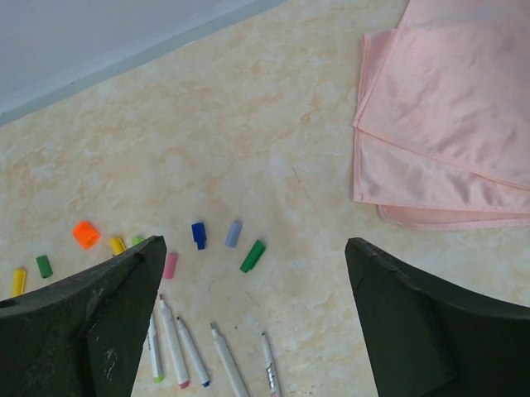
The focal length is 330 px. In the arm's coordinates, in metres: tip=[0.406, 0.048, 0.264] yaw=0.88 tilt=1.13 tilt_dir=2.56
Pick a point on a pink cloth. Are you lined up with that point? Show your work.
Pink cloth: at (442, 121)
Where the gripper would land if it went straight down: (305, 267)
Error right in the image ≈ 0.165 m
Error up in the image ≈ 0.163 m
Image right, in the arm's axes = (cos(yaw), sin(yaw)) = (cos(0.88), sin(0.88)) = (0.637, 0.771)
Image up, in the arm's axes = (-sin(yaw), cos(yaw)) = (-0.771, 0.637)
Move = error right × image right + error up × image up = 0.165 × (0.637, 0.771) + 0.163 × (-0.771, 0.637) = (-0.021, 0.231) m
Goal = tip + move = (0.406, 0.048) + (-0.021, 0.231) = (0.385, 0.279) m
Distance to move = √((-0.021)² + 0.231²) = 0.232 m
Lined up (within 0.02 m)? 0.232 ≥ 0.02, so no
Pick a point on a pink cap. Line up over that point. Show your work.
Pink cap: at (174, 255)
Where the gripper would land if it went straight down: (305, 267)
Error right in the image ≈ -0.167 m
Error up in the image ≈ 0.015 m
Image right, in the arm's axes = (cos(yaw), sin(yaw)) = (cos(0.88), sin(0.88)) = (0.637, 0.771)
Image up, in the arm's axes = (-sin(yaw), cos(yaw)) = (-0.771, 0.637)
Move = error right × image right + error up × image up = -0.167 × (0.637, 0.771) + 0.015 × (-0.771, 0.637) = (-0.118, -0.119) m
Goal = tip + move = (0.406, 0.048) + (-0.118, -0.119) = (0.288, -0.071) m
Distance to move = √((-0.118)² + (-0.119)²) = 0.168 m
Lined up already (within 0.02 m)? 0.168 ≥ 0.02, so no
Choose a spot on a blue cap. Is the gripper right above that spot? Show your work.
Blue cap: at (230, 241)
Where the gripper would land if it went straight down: (305, 267)
Error right in the image ≈ -0.091 m
Error up in the image ≈ 0.031 m
Image right, in the arm's axes = (cos(yaw), sin(yaw)) = (cos(0.88), sin(0.88)) = (0.637, 0.771)
Image up, in the arm's axes = (-sin(yaw), cos(yaw)) = (-0.771, 0.637)
Move = error right × image right + error up × image up = -0.091 × (0.637, 0.771) + 0.031 × (-0.771, 0.637) = (-0.082, -0.050) m
Goal = tip + move = (0.406, 0.048) + (-0.082, -0.050) = (0.324, -0.002) m
Distance to move = √((-0.082)² + (-0.050)²) = 0.096 m
Lined up (within 0.02 m)? 0.096 ≥ 0.02, so no
